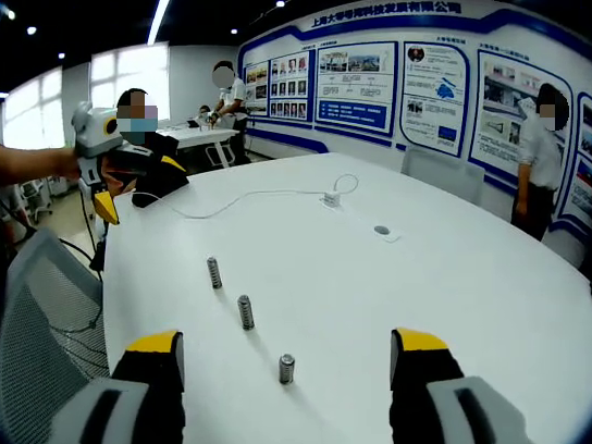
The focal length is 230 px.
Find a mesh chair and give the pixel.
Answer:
(45,327)

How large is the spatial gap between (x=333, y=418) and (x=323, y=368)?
0.07 meters

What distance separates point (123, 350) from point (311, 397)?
253mm

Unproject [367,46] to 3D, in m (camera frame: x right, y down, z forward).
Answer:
(0.787, -1.898, 1.859)

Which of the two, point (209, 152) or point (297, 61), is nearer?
point (209, 152)

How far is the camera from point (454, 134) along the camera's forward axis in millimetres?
1567

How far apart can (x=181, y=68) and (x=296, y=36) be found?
2.45m

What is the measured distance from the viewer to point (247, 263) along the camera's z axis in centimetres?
40.2

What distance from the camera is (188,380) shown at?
0.20m

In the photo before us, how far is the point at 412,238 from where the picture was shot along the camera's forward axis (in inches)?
19.73

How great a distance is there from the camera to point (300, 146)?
331.5cm

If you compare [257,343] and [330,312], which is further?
[330,312]

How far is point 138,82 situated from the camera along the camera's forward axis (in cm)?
300.4

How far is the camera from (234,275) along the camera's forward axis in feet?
1.22

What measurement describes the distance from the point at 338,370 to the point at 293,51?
3685mm

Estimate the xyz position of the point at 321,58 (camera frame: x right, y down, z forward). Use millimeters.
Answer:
(347, -2103, 2395)

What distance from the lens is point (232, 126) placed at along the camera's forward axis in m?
2.54
